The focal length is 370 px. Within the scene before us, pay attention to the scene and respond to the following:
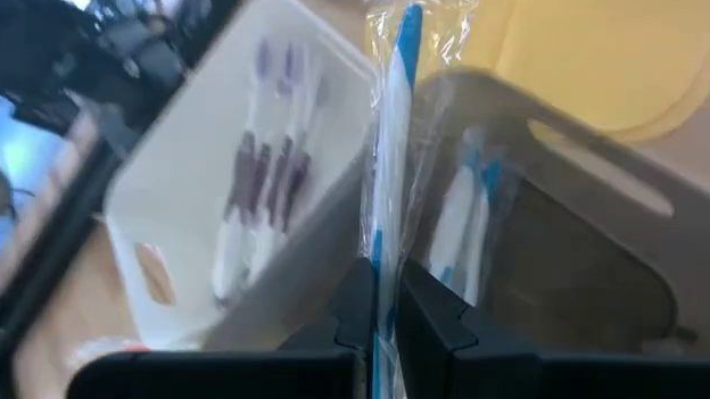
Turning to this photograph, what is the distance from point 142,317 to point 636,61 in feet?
1.001

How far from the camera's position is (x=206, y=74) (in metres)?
0.244

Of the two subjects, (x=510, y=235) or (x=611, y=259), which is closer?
(x=611, y=259)

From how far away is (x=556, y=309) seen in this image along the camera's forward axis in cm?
17.9

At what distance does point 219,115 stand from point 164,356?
25.3 centimetres

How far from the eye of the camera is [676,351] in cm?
15.3

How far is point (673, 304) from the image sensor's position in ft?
0.520

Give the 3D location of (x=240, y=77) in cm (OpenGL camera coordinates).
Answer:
(-7.7, 8.2, -24.9)

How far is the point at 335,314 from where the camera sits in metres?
0.069

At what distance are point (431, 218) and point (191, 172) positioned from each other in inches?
7.65

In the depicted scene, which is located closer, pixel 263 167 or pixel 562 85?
pixel 562 85

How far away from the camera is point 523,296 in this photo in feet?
0.613

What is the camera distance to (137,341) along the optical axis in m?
0.336

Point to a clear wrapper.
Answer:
[393, 144]

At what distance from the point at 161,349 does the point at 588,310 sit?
22.0 centimetres

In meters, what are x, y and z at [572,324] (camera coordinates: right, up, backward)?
(0.104, -0.060, -0.174)

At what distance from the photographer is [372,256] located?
0.101 meters

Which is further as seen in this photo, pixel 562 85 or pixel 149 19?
pixel 149 19
